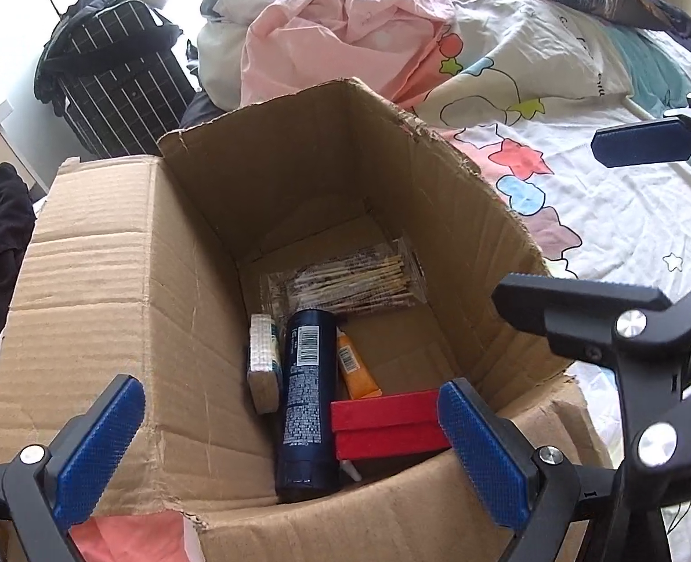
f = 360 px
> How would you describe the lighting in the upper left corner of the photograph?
Very bright, nearly washed out
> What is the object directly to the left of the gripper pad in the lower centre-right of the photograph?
It is a small red box.
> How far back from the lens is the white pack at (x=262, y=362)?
Roughly 8.9 inches from the viewpoint.
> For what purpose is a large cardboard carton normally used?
Storing or shipping goods
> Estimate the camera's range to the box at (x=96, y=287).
Maybe 5.6 inches.
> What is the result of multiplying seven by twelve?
Seven multiplied by twelve equals eighty-four.
